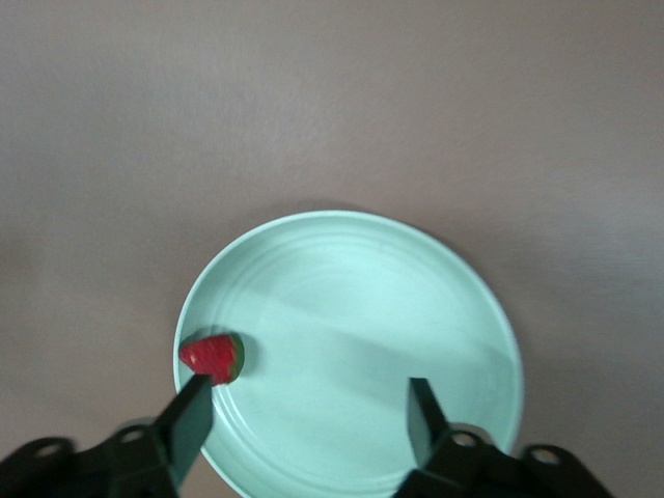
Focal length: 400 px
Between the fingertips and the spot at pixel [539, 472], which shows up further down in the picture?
the spot at pixel [539, 472]
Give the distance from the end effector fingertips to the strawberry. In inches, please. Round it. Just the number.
4
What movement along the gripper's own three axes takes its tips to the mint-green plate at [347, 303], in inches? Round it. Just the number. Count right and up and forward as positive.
[1, 1, 3]
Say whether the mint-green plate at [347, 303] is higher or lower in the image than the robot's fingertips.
higher
